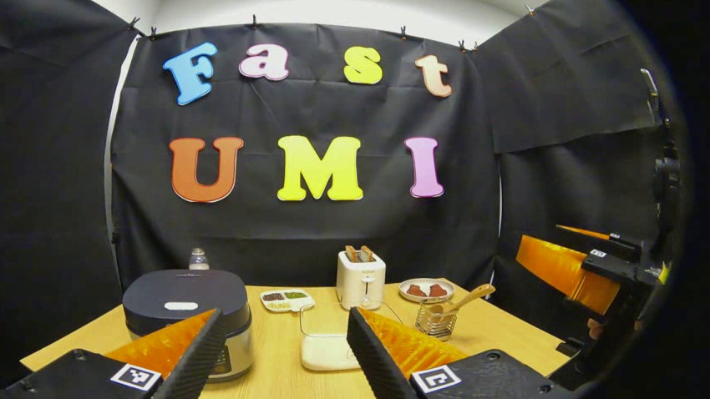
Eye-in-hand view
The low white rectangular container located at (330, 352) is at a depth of 45 centimetres.
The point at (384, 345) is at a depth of 10 centimetres.
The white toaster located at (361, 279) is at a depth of 68 centimetres.
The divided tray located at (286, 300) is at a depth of 73 centimetres.
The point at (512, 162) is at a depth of 107 centimetres.
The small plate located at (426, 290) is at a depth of 82 centimetres.
